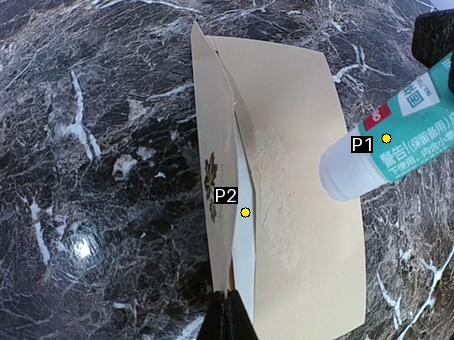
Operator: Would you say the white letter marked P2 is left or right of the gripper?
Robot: right
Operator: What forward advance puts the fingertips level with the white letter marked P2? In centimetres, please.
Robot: 5.1
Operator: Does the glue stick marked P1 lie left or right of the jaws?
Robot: right
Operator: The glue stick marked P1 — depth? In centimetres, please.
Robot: 5.8
